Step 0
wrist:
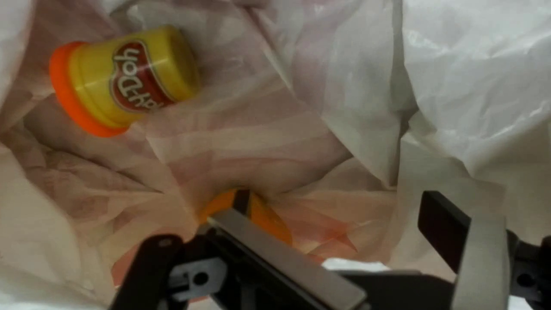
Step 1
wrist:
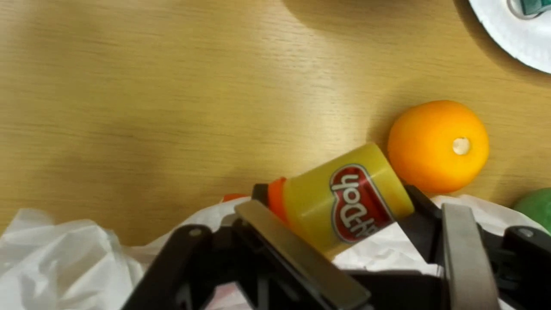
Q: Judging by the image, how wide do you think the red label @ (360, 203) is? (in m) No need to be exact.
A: 0.02 m
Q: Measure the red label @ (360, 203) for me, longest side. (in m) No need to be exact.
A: 0.03 m
